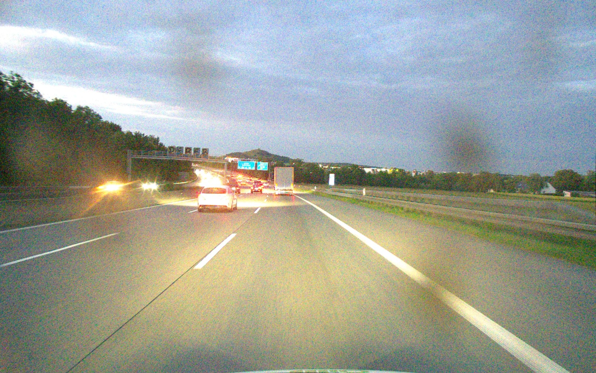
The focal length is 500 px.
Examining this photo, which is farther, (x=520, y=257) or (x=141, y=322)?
(x=520, y=257)

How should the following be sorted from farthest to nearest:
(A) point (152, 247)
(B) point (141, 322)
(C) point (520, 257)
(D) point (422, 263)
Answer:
(A) point (152, 247) → (C) point (520, 257) → (D) point (422, 263) → (B) point (141, 322)

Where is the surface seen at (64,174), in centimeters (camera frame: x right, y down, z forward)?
(-3795, -130, 7982)

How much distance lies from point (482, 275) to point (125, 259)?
6856mm

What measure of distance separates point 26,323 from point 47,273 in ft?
11.0

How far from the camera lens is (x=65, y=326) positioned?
17.5ft

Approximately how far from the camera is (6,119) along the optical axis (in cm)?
6608

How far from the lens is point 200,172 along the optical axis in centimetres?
2509

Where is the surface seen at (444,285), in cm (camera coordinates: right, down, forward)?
(220, 151, 779)

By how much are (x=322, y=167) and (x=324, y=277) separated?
65596mm

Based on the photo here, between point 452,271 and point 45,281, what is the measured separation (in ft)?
22.4

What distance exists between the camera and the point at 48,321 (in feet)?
18.2

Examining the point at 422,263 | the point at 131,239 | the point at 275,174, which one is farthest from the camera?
the point at 275,174

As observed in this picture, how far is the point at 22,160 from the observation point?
6804 centimetres

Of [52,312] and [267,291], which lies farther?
[267,291]

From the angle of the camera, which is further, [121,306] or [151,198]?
[151,198]

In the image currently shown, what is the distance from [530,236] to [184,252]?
31.0 ft

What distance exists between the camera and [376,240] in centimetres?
1402

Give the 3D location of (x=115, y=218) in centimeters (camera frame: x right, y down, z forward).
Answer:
(-810, 144, 2163)

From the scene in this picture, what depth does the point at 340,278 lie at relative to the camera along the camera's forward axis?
8.42 metres

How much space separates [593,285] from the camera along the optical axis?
7.90 metres

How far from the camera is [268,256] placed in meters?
10.6

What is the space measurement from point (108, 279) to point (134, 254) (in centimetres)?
279
